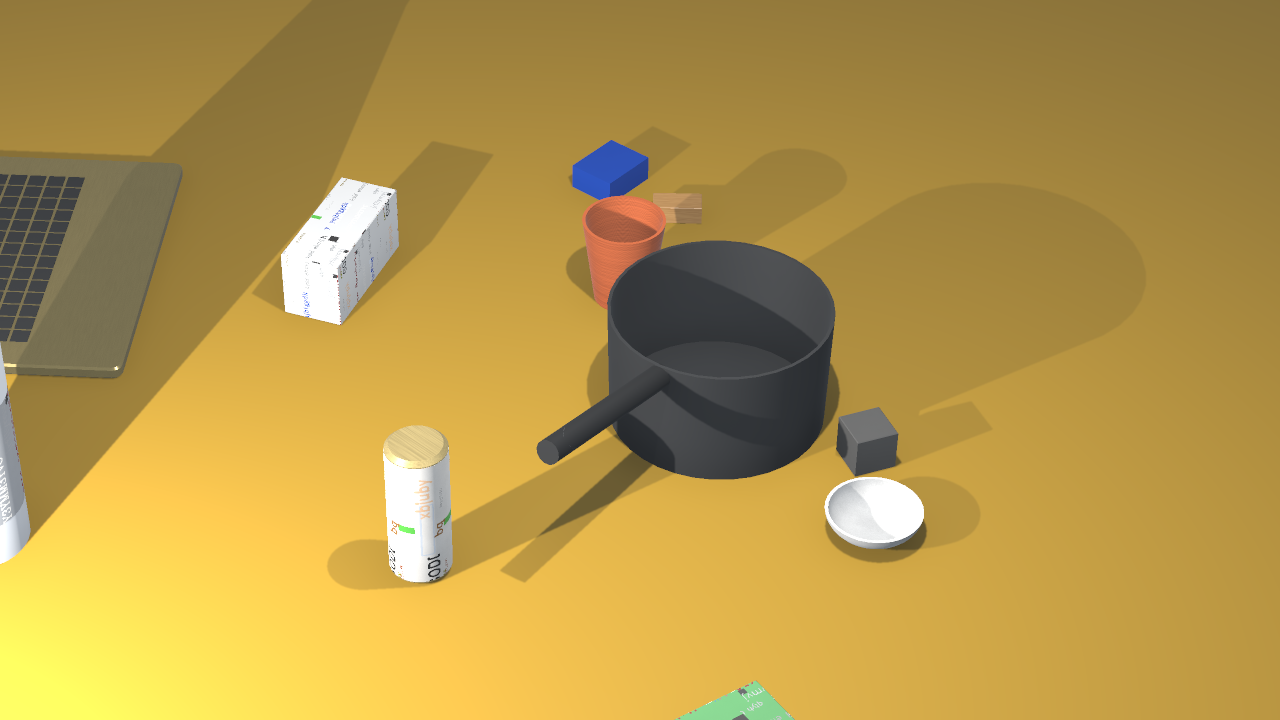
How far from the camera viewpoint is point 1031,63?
2.92 m

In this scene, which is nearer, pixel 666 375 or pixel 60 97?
pixel 666 375

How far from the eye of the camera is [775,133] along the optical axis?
2.81 m

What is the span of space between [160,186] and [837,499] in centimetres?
78.8

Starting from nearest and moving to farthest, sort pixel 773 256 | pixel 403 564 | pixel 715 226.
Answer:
pixel 403 564 → pixel 773 256 → pixel 715 226

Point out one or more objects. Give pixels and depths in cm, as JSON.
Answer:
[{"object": "can", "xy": [418, 503], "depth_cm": 221.4}, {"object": "box", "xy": [340, 251], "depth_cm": 252.2}]

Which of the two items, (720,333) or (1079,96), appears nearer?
(720,333)

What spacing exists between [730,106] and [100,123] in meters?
0.65

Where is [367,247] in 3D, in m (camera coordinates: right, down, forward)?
(-0.256, -0.106, 2.564)

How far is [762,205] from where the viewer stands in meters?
2.71

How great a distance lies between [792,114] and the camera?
9.309 feet

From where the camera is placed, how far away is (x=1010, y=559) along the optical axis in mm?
2310

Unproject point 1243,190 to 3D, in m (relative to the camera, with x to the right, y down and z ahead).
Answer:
(0.607, -0.170, 2.744)

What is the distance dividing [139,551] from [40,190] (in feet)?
1.75

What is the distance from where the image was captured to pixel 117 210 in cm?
266.2

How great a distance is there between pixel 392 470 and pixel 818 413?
1.361ft

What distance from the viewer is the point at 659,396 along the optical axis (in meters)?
2.34

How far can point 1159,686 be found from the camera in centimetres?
219.6
